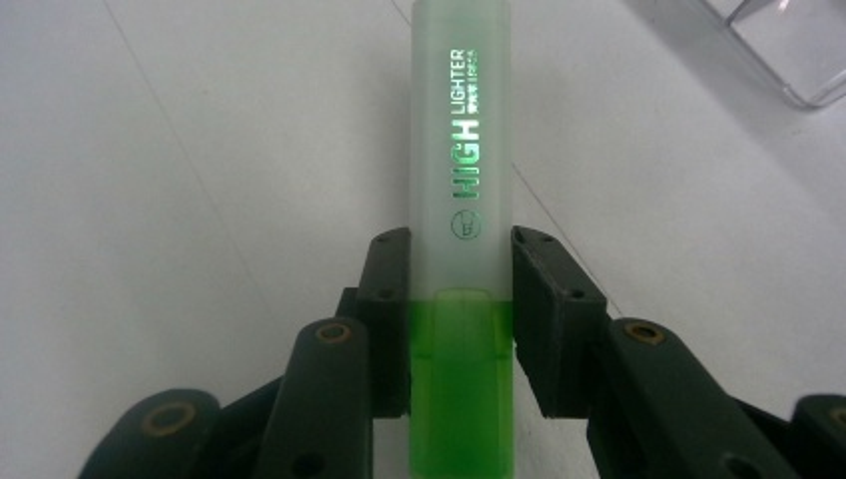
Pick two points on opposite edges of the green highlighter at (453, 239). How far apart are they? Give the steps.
Physical span: about 1.9 cm
Opposite edges: (412, 239), (507, 239)
Span in the image = 507 - 412 = 95 px
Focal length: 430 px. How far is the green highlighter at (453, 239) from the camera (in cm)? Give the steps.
Depth = focal length * physical span / span in the image = 430 * 1.9 / 95 = 8.6 cm
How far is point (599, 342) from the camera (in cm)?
7.2
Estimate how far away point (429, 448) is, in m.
0.080
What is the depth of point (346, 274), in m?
0.139
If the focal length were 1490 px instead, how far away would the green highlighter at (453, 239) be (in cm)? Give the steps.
Depth = focal length * physical span / span in the image = 1490 * 1.9 / 95 = 29.8 cm
